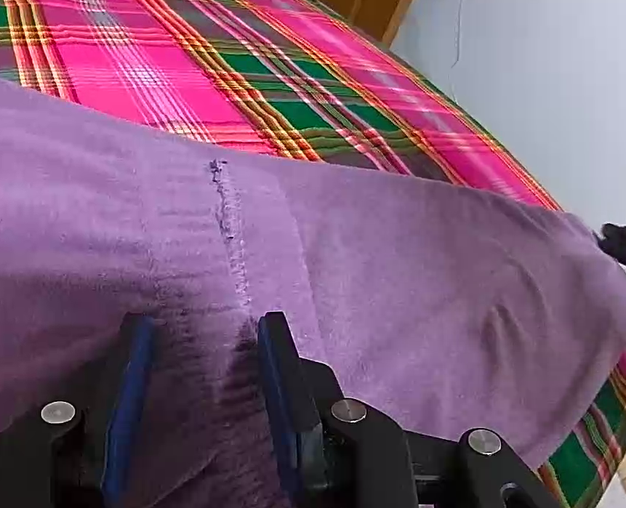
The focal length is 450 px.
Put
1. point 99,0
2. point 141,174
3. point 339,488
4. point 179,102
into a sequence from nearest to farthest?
point 339,488 < point 141,174 < point 179,102 < point 99,0

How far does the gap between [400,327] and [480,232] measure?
10.5cm

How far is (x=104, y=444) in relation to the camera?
6.7 centimetres

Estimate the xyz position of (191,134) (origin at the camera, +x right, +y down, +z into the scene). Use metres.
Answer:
(-0.064, -0.064, 0.226)

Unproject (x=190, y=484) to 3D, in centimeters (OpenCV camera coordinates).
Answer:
(-2.8, 6.0, 10.1)

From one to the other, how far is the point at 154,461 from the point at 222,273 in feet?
0.20

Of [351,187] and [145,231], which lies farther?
[351,187]

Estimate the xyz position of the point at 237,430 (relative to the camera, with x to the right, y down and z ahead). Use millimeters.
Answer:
(-19, 48, 114)

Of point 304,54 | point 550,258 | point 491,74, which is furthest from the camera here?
point 491,74

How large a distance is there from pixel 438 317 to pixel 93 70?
238mm

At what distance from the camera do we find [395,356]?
163 mm

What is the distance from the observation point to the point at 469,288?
21.1 centimetres

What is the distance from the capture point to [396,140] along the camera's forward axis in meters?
0.34

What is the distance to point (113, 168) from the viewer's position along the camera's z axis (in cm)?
14.3

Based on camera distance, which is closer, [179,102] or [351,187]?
[351,187]

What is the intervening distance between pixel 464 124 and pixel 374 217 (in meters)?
0.31

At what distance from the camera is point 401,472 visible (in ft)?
0.23

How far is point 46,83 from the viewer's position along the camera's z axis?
0.673ft

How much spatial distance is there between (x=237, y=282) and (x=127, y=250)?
0.117 feet

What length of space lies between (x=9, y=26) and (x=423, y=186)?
0.30 m

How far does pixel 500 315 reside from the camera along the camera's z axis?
211 millimetres

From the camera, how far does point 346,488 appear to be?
7.1 cm
